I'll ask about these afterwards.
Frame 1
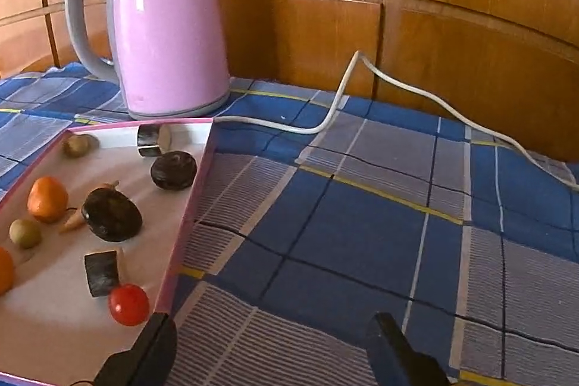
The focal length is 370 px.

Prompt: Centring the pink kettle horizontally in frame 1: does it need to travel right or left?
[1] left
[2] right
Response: [2]

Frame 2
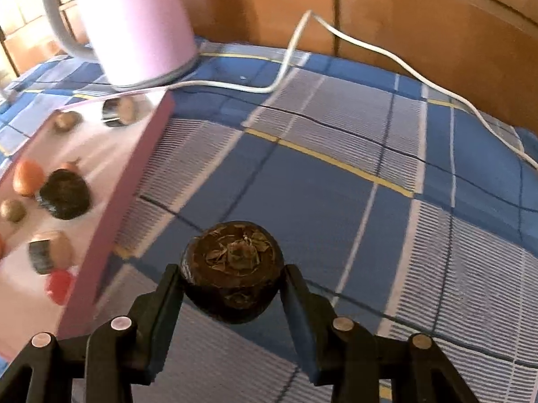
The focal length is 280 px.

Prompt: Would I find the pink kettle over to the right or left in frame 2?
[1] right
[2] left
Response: [2]

